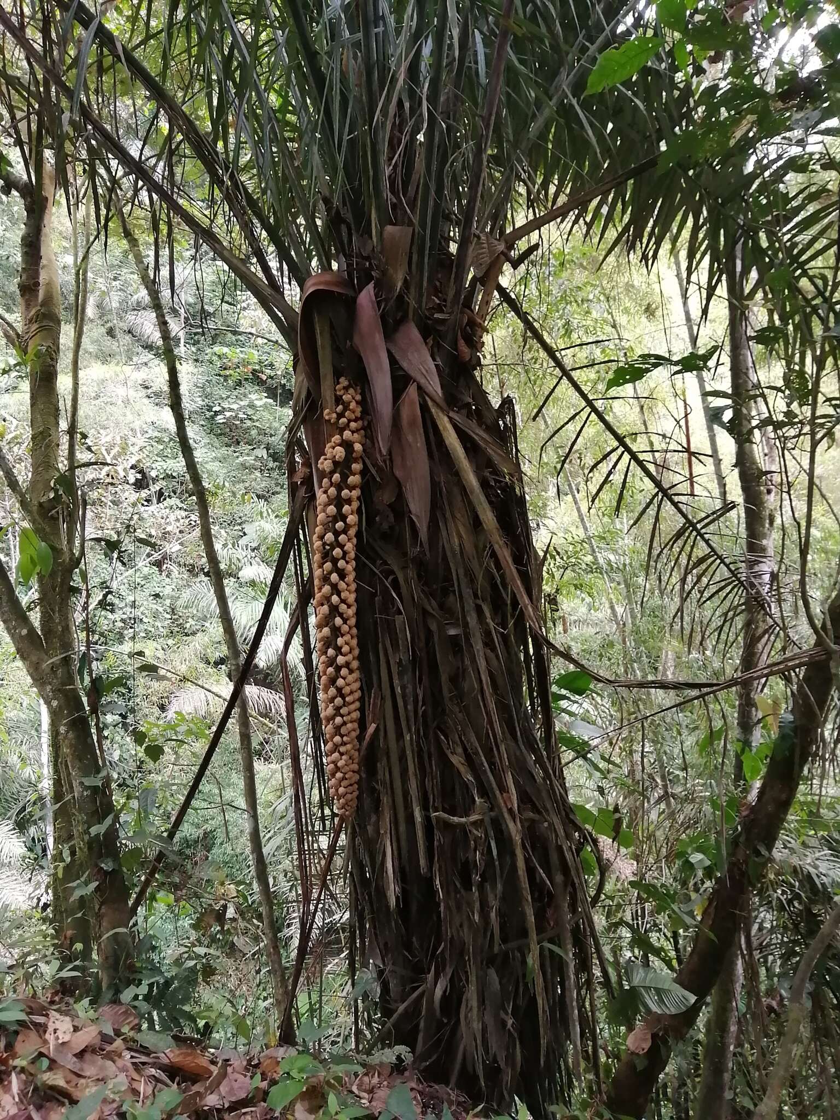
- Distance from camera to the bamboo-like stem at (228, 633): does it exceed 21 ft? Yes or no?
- No
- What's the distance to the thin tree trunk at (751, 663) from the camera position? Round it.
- 10 ft
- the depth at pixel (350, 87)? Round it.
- 7 ft
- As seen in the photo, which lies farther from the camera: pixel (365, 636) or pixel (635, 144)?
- Pixel (635, 144)
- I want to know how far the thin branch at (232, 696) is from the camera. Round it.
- 7 ft
